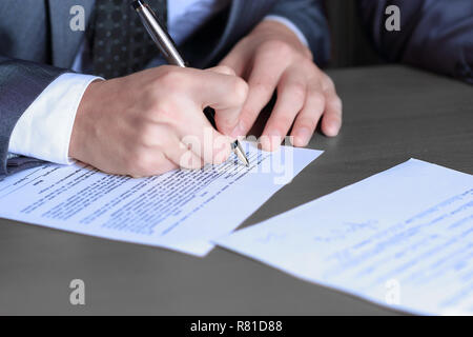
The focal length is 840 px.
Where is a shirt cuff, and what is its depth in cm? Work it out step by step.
Position in the image: (50, 120)
Opposite edges: (27, 156), (80, 74)
Size in the image = sqrt((80 - 27)**2 + (156 - 74)**2) = 98 px
Physical size ~ 6.3 cm
Depth = focal length * physical size / size in the image = 840 * 6.3 / 98 = 54.0 cm
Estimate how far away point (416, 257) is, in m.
0.439
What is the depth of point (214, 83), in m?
0.514
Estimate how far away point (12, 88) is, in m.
0.537
